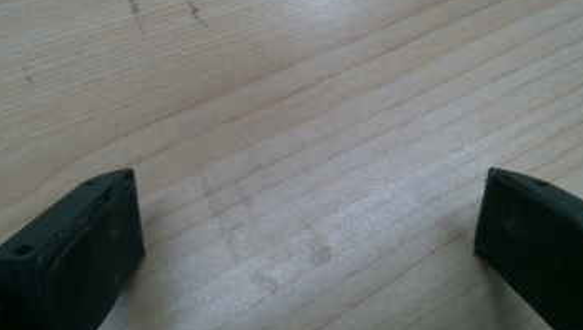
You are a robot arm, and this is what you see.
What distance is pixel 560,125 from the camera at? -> Around 119 millimetres.
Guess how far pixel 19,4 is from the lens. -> Estimated at 135 millimetres.
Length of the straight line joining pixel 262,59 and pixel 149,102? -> It comes to 42 millimetres.
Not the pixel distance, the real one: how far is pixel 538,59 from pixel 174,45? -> Estimated: 130 millimetres.
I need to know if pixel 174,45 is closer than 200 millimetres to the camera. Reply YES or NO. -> YES.
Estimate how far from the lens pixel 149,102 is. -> Depth: 117 millimetres.
